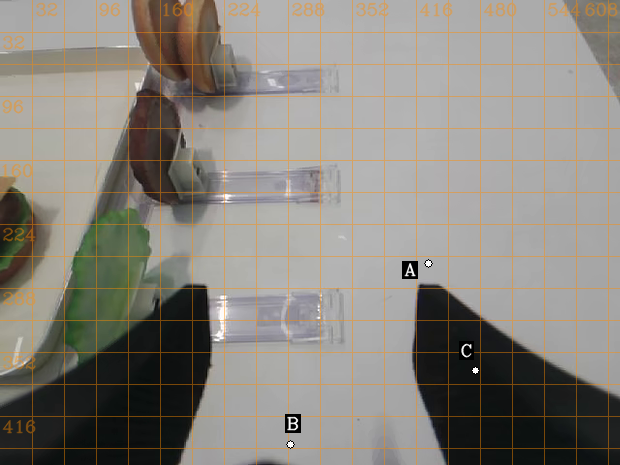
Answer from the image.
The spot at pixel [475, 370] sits 0.086 m from the camera.
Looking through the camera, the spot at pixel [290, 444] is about 0.268 m away.
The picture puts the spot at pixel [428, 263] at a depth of 0.338 m.
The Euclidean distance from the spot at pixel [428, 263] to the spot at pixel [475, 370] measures 0.258 m.
